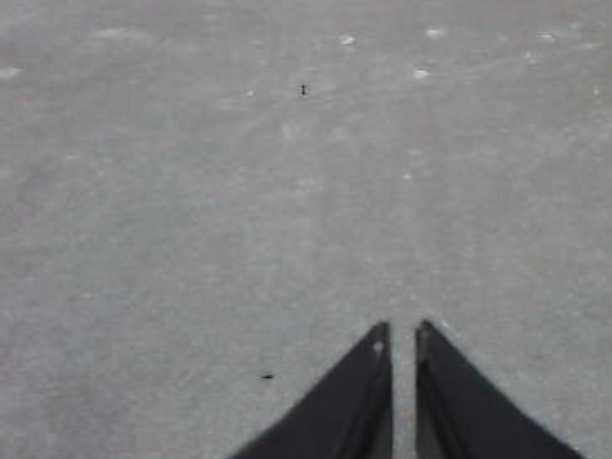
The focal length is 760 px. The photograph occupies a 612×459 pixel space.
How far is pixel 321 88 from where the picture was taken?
486 millimetres

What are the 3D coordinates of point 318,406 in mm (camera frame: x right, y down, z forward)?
(2, 23, 100)

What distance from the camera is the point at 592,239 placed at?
329mm

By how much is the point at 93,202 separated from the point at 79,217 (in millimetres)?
13

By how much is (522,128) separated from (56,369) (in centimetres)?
26.2

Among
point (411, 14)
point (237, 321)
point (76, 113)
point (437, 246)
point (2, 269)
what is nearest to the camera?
point (237, 321)

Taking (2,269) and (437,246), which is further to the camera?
(2,269)

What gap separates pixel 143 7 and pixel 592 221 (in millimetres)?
445

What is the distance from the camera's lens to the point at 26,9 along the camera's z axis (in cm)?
67.3

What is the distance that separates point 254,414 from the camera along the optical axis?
0.909ft

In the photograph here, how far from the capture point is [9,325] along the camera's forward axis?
33.6 cm

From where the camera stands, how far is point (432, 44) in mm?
523

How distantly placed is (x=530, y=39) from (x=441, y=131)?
14.3 cm

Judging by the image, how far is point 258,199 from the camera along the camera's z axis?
1.278 feet

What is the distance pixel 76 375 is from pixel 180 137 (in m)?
0.18

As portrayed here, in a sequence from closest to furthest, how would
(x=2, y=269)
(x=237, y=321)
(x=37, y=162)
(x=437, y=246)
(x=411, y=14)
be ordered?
1. (x=237, y=321)
2. (x=437, y=246)
3. (x=2, y=269)
4. (x=37, y=162)
5. (x=411, y=14)

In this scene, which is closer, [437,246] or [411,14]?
[437,246]

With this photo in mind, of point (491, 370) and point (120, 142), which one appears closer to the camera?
point (491, 370)

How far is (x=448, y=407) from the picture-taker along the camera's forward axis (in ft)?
0.32

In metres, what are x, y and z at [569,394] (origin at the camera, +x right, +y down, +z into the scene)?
(0.092, 0.058, 0.263)

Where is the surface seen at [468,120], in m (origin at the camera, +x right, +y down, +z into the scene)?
(0.093, -0.063, 0.431)

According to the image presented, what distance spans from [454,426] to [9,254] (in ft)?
1.06

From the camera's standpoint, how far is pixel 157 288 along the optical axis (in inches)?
13.50
